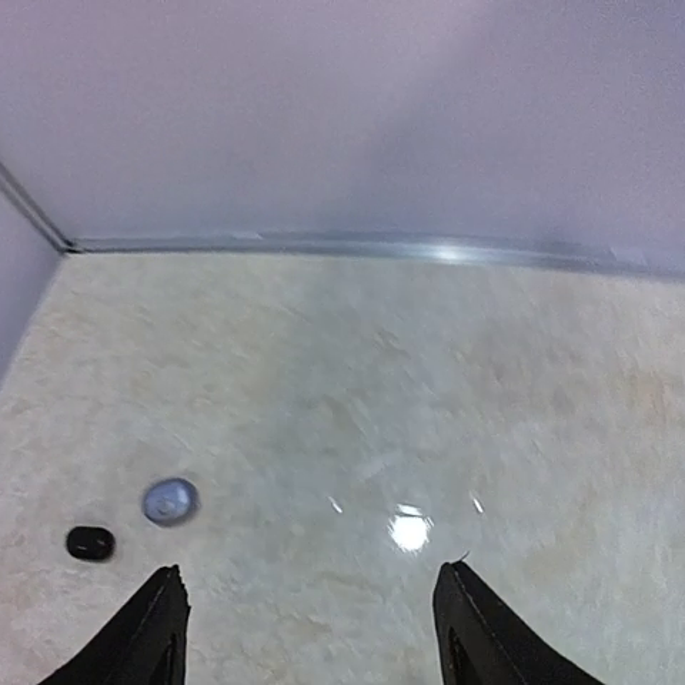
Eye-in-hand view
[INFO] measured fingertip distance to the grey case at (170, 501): 42.7 cm.
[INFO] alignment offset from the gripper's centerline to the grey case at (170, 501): Left: 14.0 cm, down: 26.6 cm.
